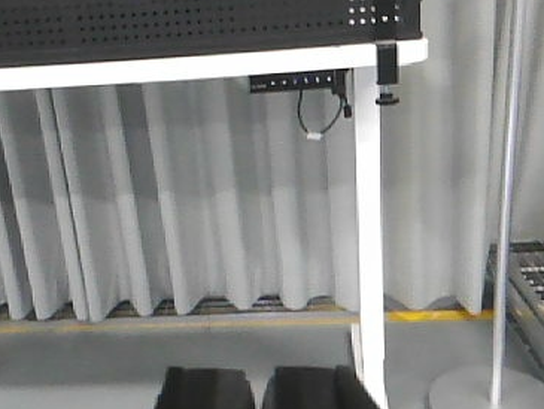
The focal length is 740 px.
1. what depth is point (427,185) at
190.8 cm
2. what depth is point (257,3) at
108.2 cm
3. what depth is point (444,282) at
202.8 cm
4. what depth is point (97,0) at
108.3 cm
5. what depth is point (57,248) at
200.4 cm
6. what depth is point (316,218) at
197.4 cm
